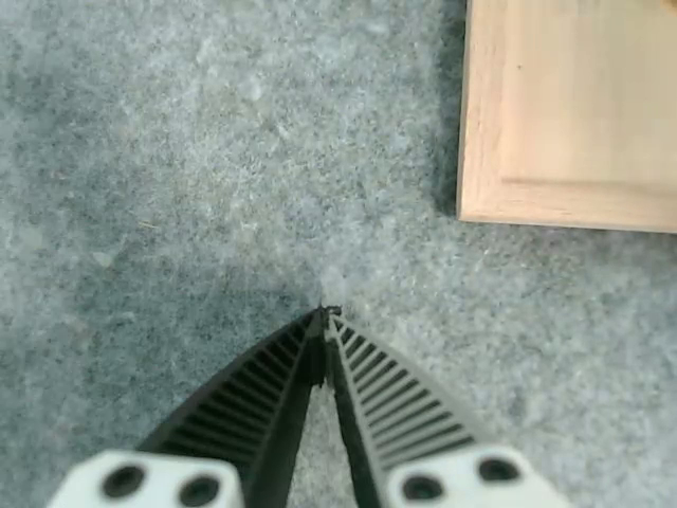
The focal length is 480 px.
How far does the spot at x=153, y=100 lie from the point of view of this shot in cm? Number only. 14.6
Range to the spot at x=359, y=86 in cm? Number only. 14.1
how far is the spot at x=153, y=100 from the spot at x=75, y=407 in real life
In cm, please. Number only. 9.4
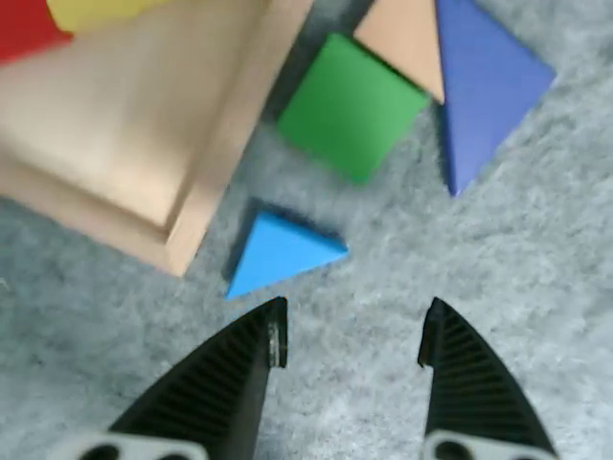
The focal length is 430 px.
How far does the spot at x=152, y=356 lie from the point of view of this shot in cm? Number only. 17.7
Range to the spot at x=501, y=345 in cm? Number only. 17.4
how far is the spot at x=152, y=356 from the spot at x=107, y=99 in real life
In cm, please. Number only. 10.1
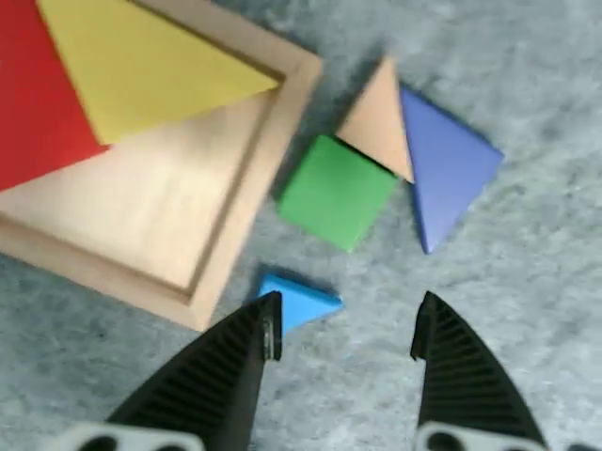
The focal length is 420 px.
How far does the spot at x=175, y=194 lie from the point of view of this shot in cm? Number only. 17.3
Range to the spot at x=496, y=140 in cm? Number only. 16.6
how far is the spot at x=297, y=135 from the spot at x=174, y=438 in real life
In cm, please. Number only. 12.0
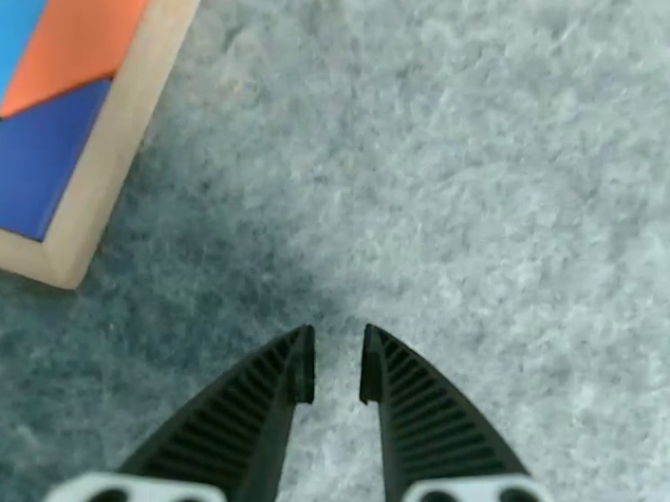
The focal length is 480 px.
How far does the spot at x=268, y=414 lie from the point of view of this shot in cm? Number only. 9.4
Range to the spot at x=390, y=143 in cm? Number only. 14.6
how far is the spot at x=257, y=459 from the spot at x=283, y=353 in real life
In cm, please. Number only. 3.3
